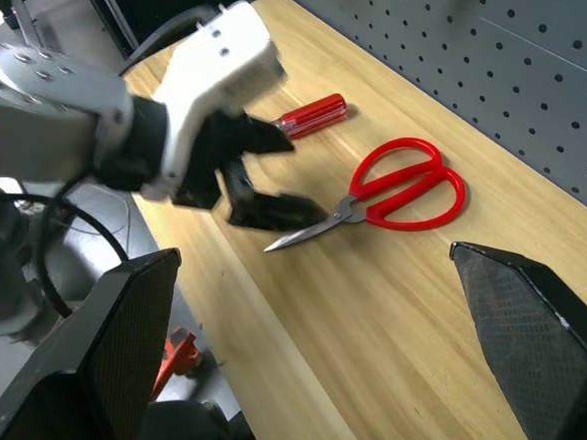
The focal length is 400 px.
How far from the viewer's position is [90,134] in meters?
0.196

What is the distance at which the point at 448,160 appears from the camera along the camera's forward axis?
342 mm

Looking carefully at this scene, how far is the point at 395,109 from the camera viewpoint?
386 mm

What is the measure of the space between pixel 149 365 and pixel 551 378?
0.246 ft

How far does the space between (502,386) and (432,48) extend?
0.336 meters

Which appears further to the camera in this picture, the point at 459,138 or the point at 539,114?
the point at 459,138

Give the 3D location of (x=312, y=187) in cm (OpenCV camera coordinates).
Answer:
(1.7, -2.8, 35.1)

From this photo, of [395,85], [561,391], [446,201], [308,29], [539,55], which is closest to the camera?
[561,391]

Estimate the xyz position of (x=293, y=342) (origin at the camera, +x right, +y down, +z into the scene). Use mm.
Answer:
(0, 87, 281)

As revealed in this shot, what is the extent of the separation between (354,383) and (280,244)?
11.9 centimetres

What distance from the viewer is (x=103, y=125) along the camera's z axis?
197 millimetres

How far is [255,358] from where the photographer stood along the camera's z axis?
0.919 feet

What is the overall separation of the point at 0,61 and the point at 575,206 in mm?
369

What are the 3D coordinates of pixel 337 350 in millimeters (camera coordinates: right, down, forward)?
(30, 90, 272)

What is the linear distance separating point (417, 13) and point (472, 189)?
160 millimetres

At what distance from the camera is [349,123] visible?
386 mm

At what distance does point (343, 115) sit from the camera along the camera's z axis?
393mm

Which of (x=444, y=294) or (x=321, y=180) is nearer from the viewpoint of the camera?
(x=444, y=294)

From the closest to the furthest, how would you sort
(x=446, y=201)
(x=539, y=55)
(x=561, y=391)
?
1. (x=561, y=391)
2. (x=539, y=55)
3. (x=446, y=201)

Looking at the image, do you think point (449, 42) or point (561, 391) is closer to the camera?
point (561, 391)

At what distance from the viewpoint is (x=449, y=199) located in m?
0.320

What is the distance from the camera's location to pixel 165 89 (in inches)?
8.87

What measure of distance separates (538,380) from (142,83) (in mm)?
518
